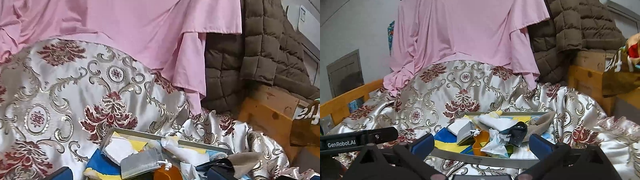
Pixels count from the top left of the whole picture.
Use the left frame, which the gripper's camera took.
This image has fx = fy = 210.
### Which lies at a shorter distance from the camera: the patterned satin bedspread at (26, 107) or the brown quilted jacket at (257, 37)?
The patterned satin bedspread.

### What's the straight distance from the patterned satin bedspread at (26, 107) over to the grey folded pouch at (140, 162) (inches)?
About 12.2 in.

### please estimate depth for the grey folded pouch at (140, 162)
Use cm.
About 41.9 cm.

